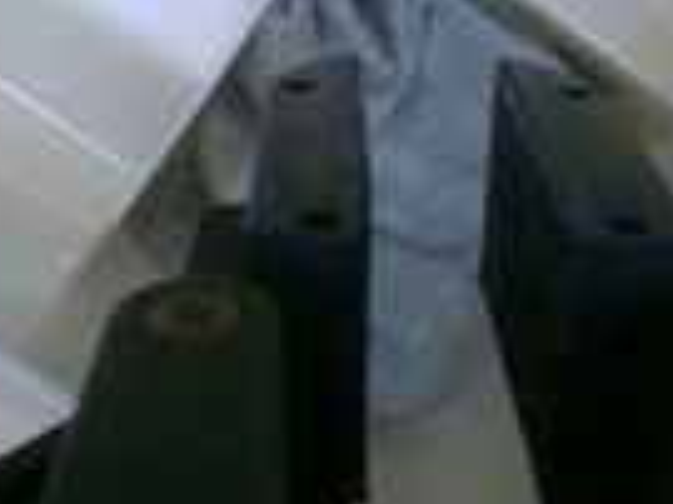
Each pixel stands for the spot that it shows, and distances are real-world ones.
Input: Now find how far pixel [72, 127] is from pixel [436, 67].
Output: Estimated: 6.4 cm.
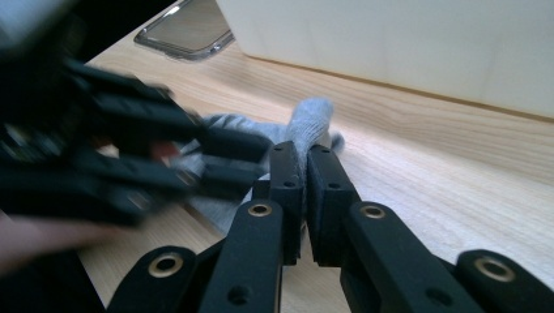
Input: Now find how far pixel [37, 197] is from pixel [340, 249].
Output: Estimated: 10.7 cm.
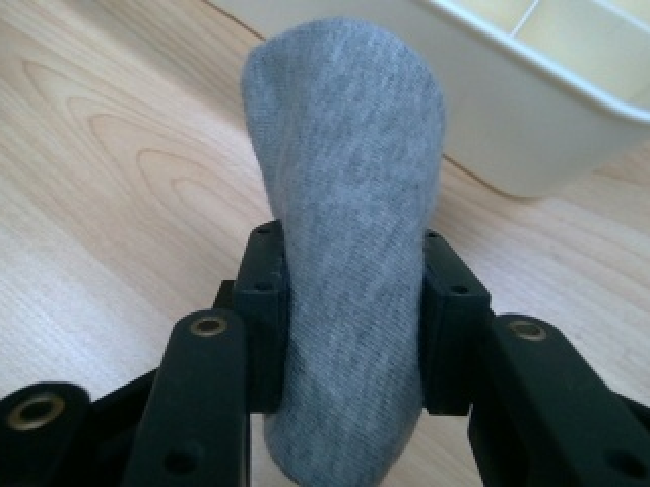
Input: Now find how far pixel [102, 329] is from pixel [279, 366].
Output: Estimated: 12.7 cm.
